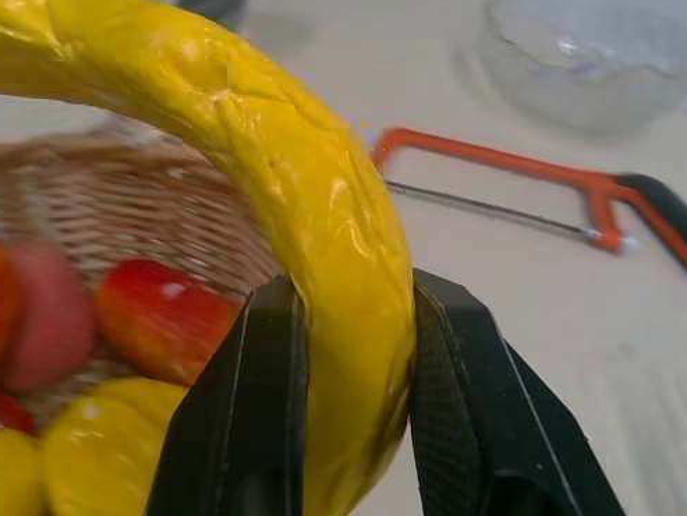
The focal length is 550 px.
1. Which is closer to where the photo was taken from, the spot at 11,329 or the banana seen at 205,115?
banana seen at 205,115
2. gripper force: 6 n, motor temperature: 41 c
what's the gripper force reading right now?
the gripper force is reading 6 n.
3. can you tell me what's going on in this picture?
a dark two-fingered gripper is holding a shiny yellow banana, with a basket of fruit and a small hacksaw on the pale surface behind it.
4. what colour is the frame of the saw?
orange-red
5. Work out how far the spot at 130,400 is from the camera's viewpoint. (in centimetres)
19.9
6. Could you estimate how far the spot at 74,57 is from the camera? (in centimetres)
8.6
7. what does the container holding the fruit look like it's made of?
it looks like it's made of woven wicker.
